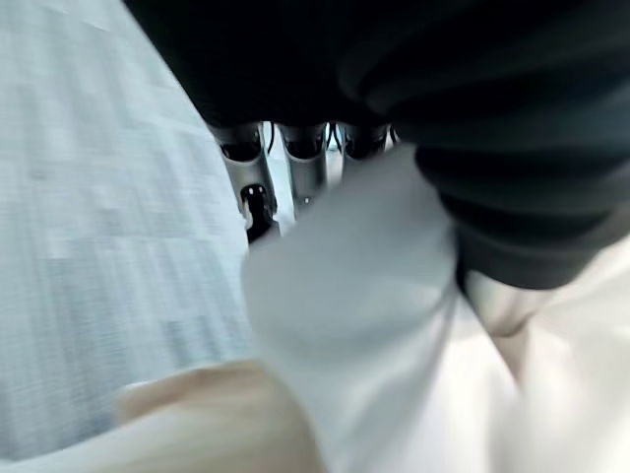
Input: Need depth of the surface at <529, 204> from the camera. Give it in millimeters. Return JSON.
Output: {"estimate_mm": 61}
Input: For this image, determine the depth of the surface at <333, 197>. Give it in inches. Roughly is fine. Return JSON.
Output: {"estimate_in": 4}
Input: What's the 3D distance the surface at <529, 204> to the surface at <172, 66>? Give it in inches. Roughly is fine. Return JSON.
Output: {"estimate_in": 3}
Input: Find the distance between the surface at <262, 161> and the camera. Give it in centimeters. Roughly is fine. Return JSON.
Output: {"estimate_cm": 14}
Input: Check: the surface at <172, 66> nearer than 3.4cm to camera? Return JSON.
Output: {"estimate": false}
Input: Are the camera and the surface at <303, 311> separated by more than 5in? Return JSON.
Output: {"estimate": false}
